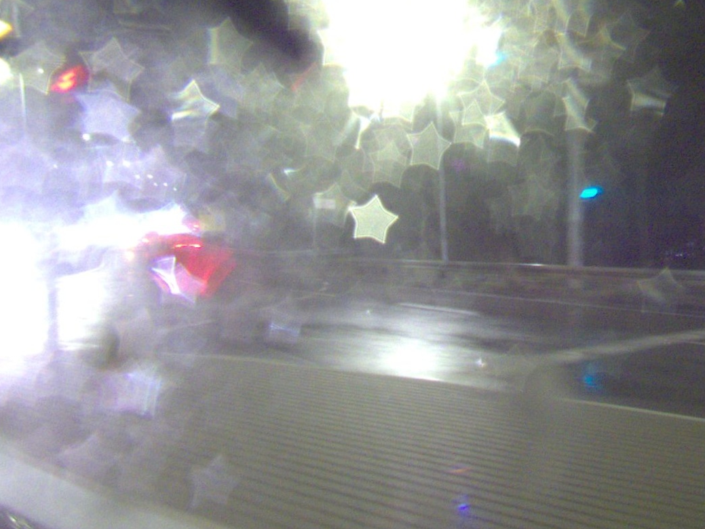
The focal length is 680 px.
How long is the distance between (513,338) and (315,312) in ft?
17.3

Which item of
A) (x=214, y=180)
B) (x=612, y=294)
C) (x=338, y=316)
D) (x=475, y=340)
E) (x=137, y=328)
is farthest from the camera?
(x=214, y=180)

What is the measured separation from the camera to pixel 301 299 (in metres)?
17.3

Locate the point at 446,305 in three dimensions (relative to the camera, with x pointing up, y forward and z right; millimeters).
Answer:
(-887, 14963, 2118)

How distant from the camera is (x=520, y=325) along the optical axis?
432 inches

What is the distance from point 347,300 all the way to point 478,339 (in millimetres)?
7111

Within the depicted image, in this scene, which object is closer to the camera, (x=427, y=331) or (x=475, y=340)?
(x=475, y=340)

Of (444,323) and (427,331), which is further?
(444,323)

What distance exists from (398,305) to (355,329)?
417cm

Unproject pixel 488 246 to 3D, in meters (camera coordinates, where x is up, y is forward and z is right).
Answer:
(0.69, 26.94, 5.52)

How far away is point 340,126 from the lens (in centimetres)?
3634

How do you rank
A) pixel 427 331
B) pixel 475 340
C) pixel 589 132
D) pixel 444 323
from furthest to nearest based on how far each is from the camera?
pixel 589 132
pixel 444 323
pixel 427 331
pixel 475 340

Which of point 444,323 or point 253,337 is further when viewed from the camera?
point 444,323

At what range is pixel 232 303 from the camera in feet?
53.5

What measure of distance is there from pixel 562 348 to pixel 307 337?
380 cm

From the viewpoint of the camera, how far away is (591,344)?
28.9 ft

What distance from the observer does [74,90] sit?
8.21 m

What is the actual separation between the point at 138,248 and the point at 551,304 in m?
50.6

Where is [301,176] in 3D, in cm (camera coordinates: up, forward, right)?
(511, 4076, -295)

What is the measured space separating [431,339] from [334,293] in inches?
390

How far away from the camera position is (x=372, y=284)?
23.0 m

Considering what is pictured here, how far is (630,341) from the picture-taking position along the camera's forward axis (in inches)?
351

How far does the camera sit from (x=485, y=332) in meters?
10.3
